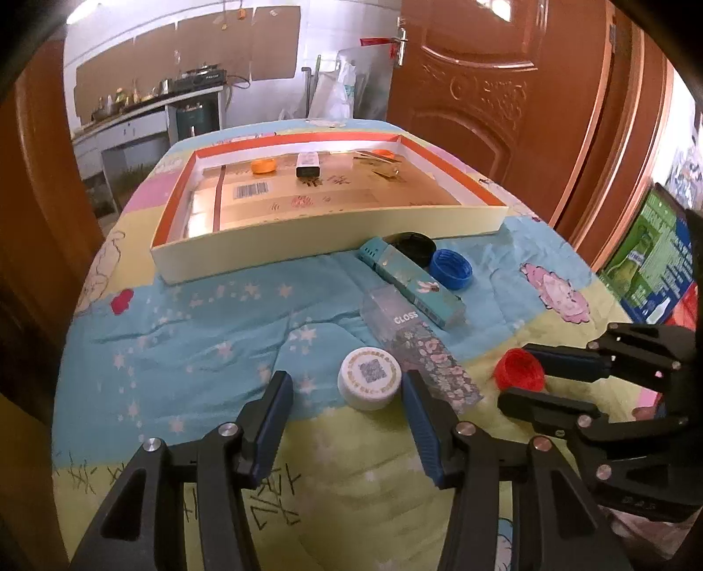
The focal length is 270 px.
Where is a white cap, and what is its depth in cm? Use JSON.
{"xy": [369, 373], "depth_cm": 12.2}
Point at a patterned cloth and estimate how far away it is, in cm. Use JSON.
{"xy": [159, 359], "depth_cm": 12.1}
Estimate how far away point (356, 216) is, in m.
0.17
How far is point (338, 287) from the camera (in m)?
0.17
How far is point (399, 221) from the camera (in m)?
0.19
